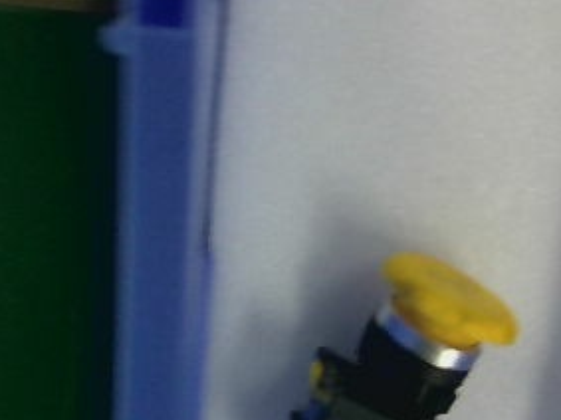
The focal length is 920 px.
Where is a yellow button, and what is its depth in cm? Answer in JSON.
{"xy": [462, 315], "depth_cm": 23.5}
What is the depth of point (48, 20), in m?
0.205
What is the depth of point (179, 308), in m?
0.155
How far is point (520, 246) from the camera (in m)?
0.261
